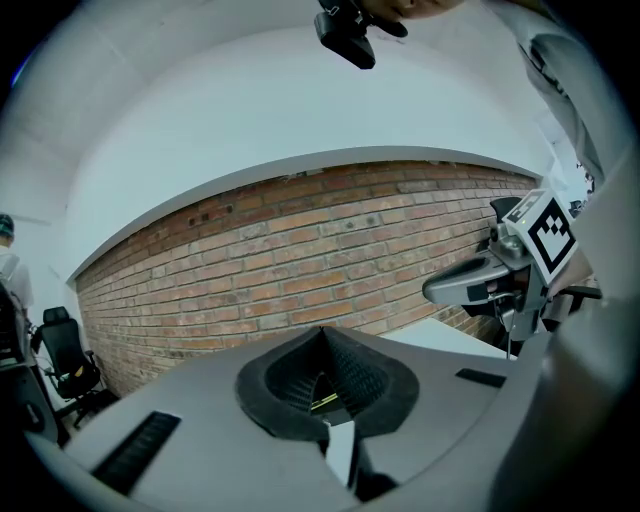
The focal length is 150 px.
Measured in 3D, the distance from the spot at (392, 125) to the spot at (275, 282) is 29.4 inches.
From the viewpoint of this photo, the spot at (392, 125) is 17.2 inches away.
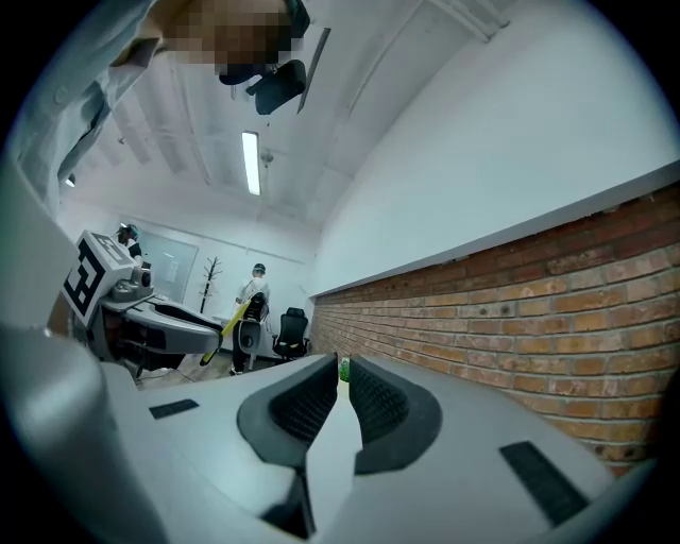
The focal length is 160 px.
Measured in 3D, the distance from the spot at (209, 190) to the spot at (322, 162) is 117.5 inches.
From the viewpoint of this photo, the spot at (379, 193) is 50.1 inches away.
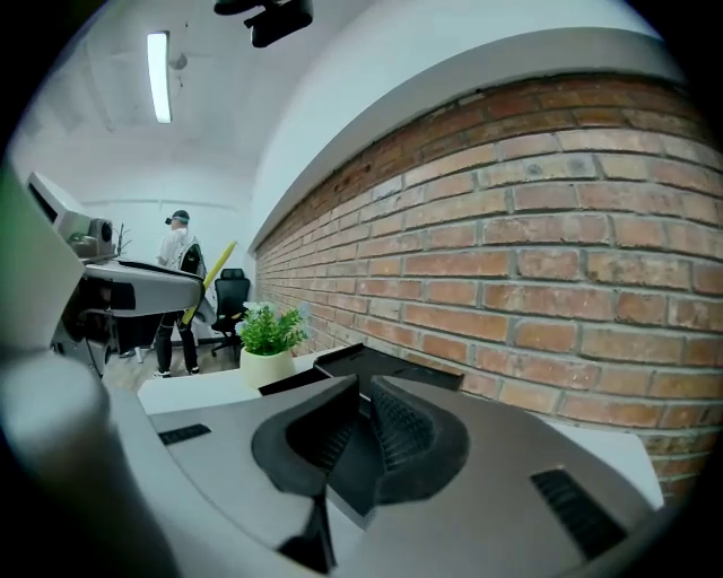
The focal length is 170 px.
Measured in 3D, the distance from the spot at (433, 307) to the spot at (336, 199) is 23.1 inches.
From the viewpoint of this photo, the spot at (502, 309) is 10.1 inches away.
